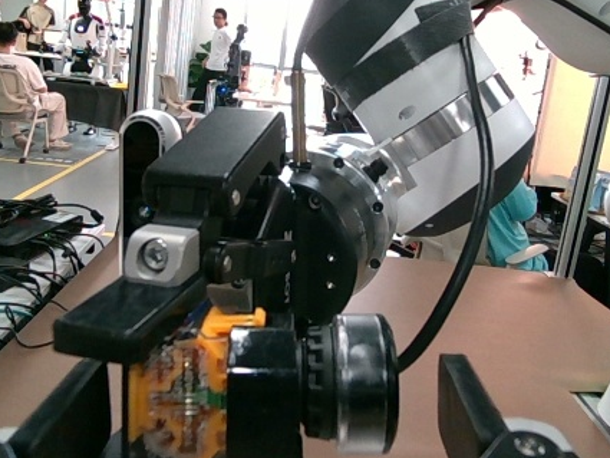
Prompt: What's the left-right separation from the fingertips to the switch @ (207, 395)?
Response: Roughly 1.6 centimeters to the left for the switch @ (207, 395).

